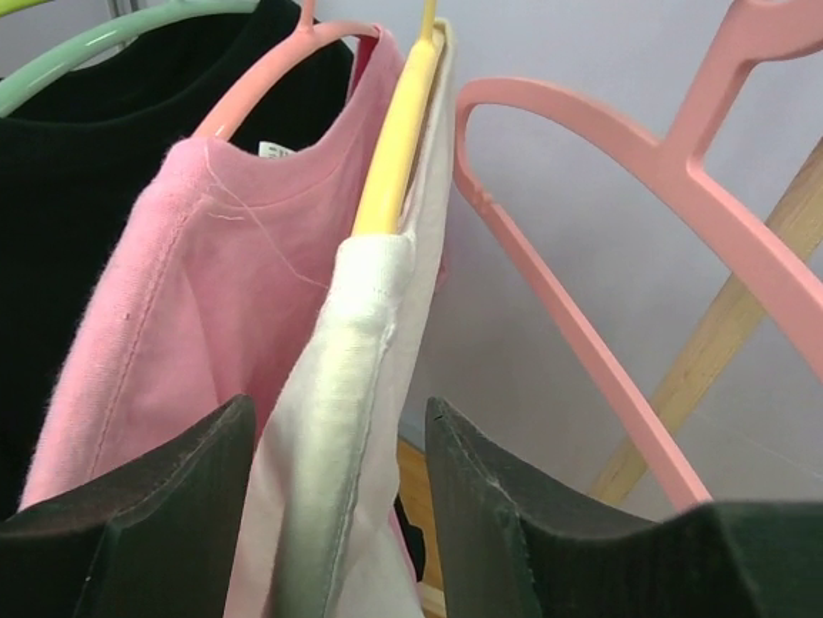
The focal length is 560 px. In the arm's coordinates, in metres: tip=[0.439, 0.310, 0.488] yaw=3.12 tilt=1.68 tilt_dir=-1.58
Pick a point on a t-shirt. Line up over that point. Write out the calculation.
T-shirt: at (22, 199)
Where the gripper would land: (338, 412)
Error right in the image ~ -0.121 m
Error up in the image ~ 0.088 m
Image right, in the arm's axes = (cos(yaw), sin(yaw)) = (cos(3.12), sin(3.12)) = (-1.000, 0.022)
Image up, in the arm's axes = (-sin(yaw), cos(yaw)) = (-0.022, -1.000)
Move = error right * image right + error up * image up = -0.121 * (-1.000, 0.022) + 0.088 * (-0.022, -1.000) = (0.119, -0.091) m
New position = tip + move = (0.439, 0.310) + (0.119, -0.091) = (0.558, 0.219) m
Length of the move = sqrt(0.119**2 + (-0.091)**2) = 0.150 m
Already lined up (within 0.02 m)? 0.150 >= 0.02, so no
